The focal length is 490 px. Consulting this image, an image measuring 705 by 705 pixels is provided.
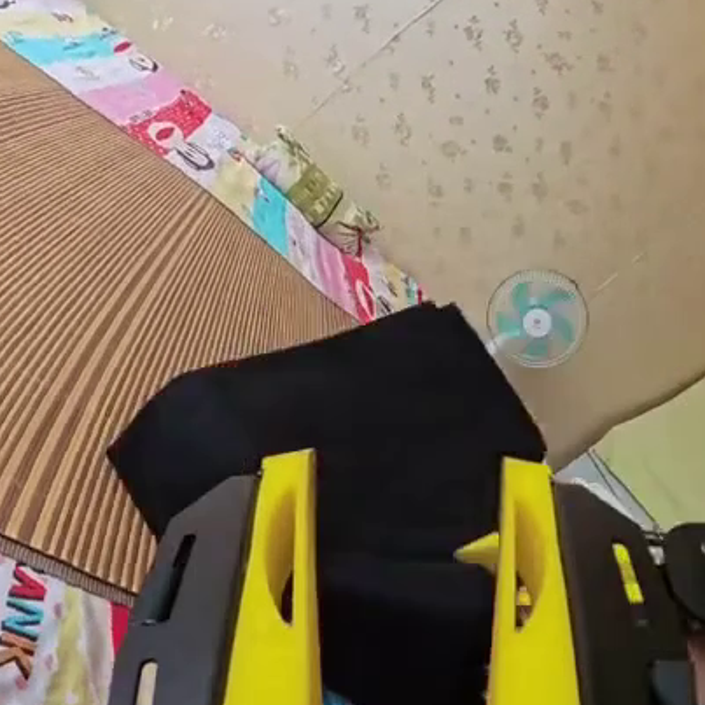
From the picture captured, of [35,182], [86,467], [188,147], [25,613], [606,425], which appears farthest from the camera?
[606,425]

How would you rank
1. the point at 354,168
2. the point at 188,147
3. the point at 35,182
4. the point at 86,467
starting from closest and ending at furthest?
the point at 86,467
the point at 35,182
the point at 188,147
the point at 354,168

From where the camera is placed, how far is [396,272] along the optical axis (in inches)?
87.66

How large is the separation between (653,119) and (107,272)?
7.832ft

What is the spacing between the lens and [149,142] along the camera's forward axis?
1.177m

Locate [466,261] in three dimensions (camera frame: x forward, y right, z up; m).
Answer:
(2.305, 0.524, 0.440)

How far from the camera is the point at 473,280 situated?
2351 mm

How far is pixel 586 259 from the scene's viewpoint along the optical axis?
2323mm

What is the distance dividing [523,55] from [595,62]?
0.334 metres

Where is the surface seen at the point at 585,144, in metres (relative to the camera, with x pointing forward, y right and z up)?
(2.048, 1.016, 1.000)

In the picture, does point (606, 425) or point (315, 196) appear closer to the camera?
point (315, 196)

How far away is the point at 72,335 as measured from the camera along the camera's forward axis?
54.4cm

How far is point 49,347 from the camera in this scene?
0.503 metres

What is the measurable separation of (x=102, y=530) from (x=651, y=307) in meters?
2.834

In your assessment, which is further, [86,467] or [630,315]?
[630,315]

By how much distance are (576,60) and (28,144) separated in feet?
6.783

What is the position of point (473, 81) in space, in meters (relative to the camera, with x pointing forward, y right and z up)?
(1.916, 0.462, 1.156)

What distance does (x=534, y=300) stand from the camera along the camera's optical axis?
206.4cm

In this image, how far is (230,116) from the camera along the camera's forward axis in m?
1.920

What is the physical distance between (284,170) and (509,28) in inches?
43.45

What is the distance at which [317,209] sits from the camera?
185.3 centimetres

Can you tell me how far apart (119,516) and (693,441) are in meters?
3.038

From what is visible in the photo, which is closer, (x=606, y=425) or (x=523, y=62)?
(x=523, y=62)
